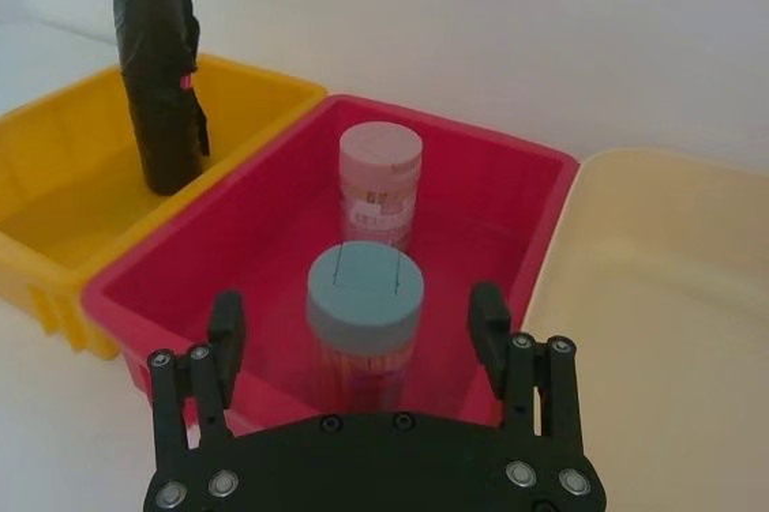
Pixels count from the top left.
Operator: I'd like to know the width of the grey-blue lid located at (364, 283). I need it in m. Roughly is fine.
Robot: 0.05 meters
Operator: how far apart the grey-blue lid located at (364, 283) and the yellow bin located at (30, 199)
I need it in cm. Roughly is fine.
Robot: 28 centimeters
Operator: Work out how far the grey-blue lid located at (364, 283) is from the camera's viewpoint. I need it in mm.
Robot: 224 millimeters
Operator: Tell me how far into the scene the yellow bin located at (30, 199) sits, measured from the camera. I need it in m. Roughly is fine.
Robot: 0.38 meters
